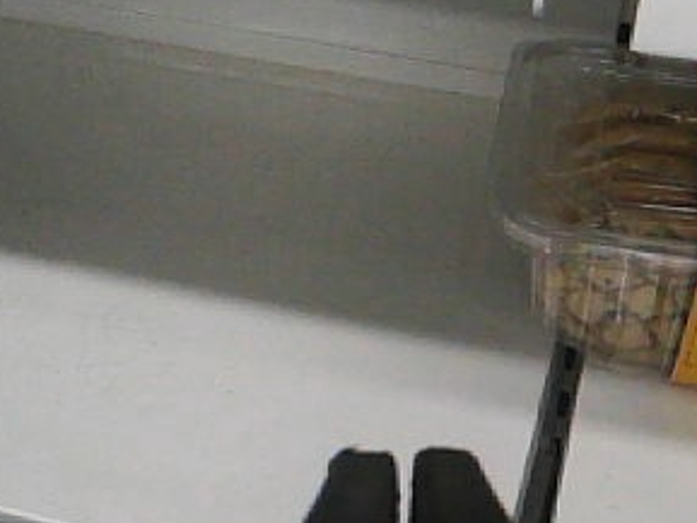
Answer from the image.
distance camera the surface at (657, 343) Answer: 19.3 in
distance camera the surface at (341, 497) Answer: 4.1 in
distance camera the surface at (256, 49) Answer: 28.4 in
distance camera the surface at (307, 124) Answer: 26.5 in
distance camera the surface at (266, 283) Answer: 22.6 in
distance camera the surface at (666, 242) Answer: 17.9 in
